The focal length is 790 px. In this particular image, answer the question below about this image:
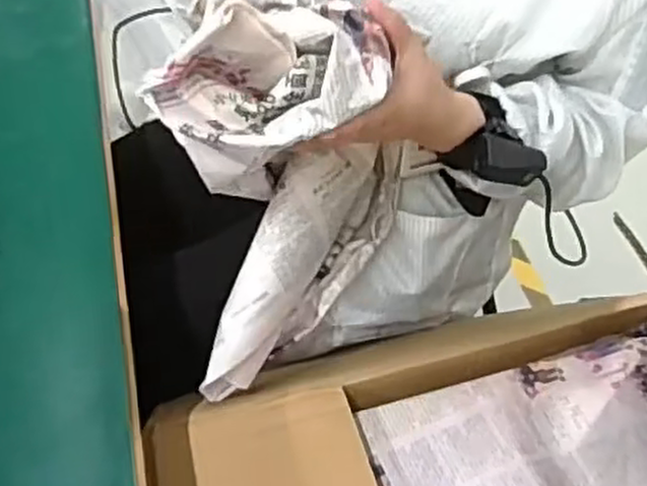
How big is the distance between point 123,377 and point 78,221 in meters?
0.158

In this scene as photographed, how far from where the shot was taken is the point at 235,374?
679 millimetres

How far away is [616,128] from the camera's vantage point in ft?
2.310

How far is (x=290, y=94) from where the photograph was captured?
53.2 cm

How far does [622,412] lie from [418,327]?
0.801 ft

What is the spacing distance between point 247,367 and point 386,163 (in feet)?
0.752

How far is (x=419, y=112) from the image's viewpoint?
1.994ft

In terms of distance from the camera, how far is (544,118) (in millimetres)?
680

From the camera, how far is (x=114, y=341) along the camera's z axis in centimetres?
56.8

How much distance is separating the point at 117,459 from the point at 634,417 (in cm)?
43.4

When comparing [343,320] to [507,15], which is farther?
[343,320]

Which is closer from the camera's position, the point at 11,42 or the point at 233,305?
the point at 233,305

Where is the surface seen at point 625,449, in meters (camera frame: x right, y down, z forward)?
(0.256, 0.175, 0.644)

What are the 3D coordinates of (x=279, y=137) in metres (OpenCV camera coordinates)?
(-0.028, -0.067, 0.520)

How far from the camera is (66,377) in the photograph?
54.5cm

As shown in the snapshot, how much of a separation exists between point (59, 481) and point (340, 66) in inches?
12.46

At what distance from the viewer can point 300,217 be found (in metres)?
0.661

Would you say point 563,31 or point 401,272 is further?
point 401,272

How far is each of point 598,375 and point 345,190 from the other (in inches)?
11.15

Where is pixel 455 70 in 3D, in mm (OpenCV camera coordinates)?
(113, -146, 679)

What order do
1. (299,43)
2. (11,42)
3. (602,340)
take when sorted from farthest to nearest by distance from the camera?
(11,42) > (602,340) > (299,43)

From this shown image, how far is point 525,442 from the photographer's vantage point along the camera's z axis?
0.646 metres

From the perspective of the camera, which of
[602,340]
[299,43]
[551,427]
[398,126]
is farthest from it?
[602,340]
